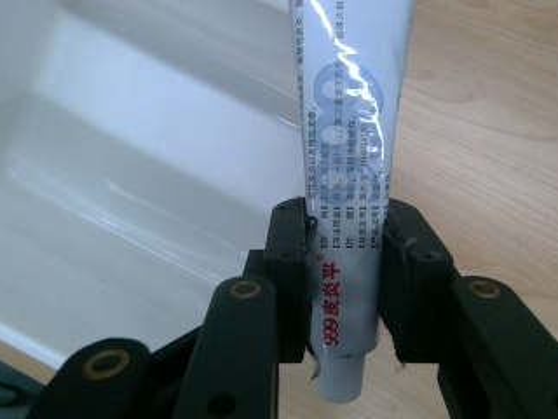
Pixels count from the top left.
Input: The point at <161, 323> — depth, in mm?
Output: about 268 millimetres
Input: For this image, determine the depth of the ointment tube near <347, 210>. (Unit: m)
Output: about 0.087 metres
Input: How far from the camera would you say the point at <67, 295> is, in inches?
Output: about 9.2 inches
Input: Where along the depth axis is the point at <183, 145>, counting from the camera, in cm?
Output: about 28.3 centimetres
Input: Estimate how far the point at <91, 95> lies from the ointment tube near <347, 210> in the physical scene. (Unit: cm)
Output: about 26.7 centimetres
